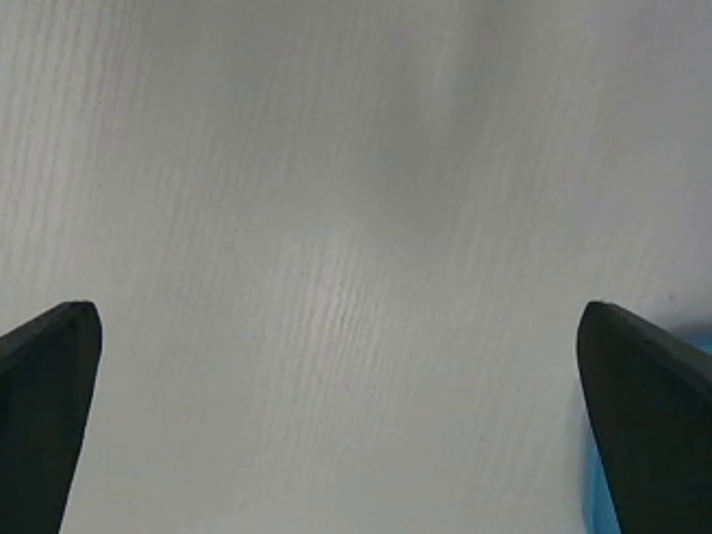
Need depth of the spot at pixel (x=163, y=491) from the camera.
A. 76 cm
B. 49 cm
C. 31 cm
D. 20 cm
C.
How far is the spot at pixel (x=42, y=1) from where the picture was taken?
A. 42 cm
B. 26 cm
B.
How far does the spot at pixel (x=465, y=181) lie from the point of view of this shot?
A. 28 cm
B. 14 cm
A.
